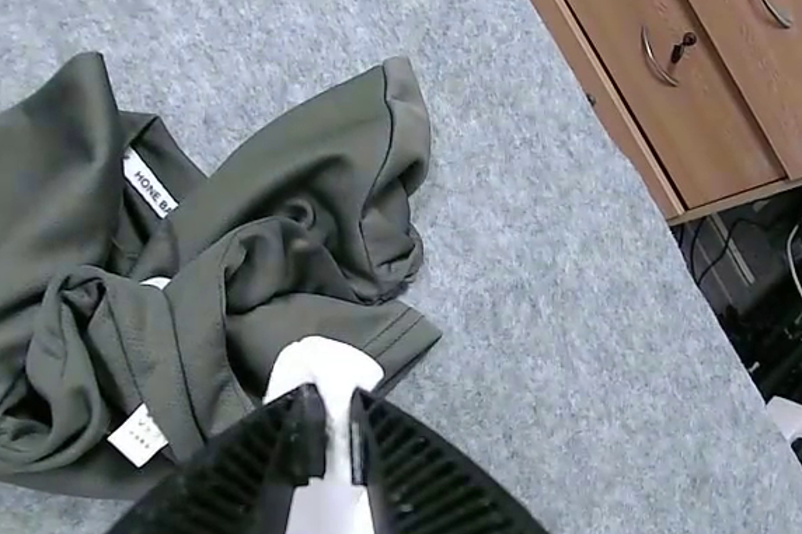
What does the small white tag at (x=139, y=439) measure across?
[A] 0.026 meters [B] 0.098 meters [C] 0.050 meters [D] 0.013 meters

[D] 0.013 meters

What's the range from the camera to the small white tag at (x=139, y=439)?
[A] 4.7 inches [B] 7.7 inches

[B] 7.7 inches

